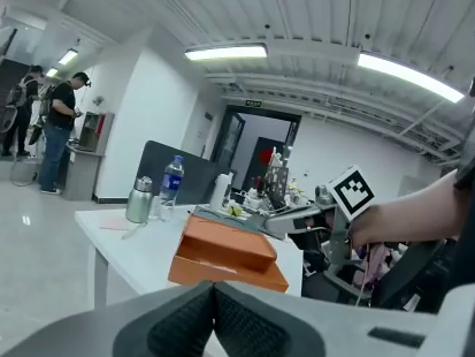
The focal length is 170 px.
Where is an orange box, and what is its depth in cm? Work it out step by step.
Pixel: (225, 250)
Edge pixels: (177, 248), (277, 256)
Apparent size = √((277 − 177)² + (256 − 248)²) = 100 px
True size ≈ 24.8 cm
Depth = focal length × true size / apparent size = 170 × 24.8 / 100 = 42.2 cm
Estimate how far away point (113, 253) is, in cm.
32.9
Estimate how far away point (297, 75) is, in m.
2.360
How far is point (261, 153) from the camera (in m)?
3.721
